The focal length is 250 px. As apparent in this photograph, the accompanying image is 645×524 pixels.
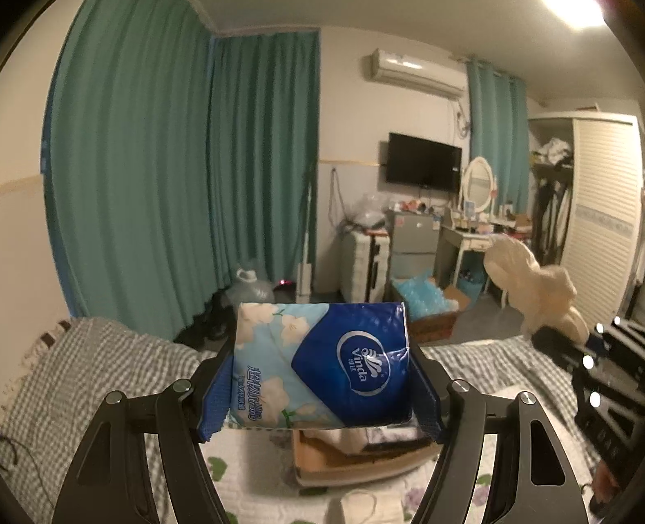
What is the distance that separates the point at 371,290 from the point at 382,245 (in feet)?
1.183

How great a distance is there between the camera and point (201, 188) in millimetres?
1762

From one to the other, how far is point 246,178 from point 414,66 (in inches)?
68.57

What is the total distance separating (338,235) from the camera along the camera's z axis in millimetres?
2141

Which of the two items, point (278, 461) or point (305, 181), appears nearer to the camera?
point (278, 461)

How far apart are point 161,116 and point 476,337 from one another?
2.580m

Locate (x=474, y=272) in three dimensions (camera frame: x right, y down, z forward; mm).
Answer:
(1442, 89, 2094)

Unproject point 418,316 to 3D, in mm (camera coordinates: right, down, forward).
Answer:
(590, 332, 1447)

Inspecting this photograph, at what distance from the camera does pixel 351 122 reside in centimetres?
184.2

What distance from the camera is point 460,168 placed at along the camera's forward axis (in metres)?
1.933

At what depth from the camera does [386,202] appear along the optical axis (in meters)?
1.911

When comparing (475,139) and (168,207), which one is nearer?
(168,207)

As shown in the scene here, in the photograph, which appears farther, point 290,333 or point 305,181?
point 305,181

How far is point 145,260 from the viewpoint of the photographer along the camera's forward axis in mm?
1072

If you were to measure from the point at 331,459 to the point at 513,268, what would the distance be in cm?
37.1

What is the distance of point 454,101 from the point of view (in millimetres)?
1793

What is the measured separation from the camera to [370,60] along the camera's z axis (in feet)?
5.388
